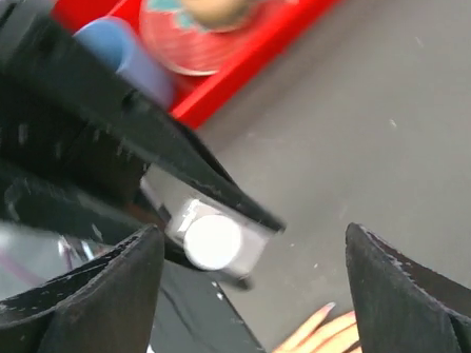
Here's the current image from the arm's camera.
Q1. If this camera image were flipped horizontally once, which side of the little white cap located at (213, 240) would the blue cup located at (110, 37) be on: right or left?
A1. Right.

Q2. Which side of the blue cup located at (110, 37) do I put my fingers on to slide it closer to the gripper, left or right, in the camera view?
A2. Left.

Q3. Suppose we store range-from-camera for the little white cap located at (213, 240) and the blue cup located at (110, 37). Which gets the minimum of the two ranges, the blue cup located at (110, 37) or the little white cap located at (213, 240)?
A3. The little white cap.

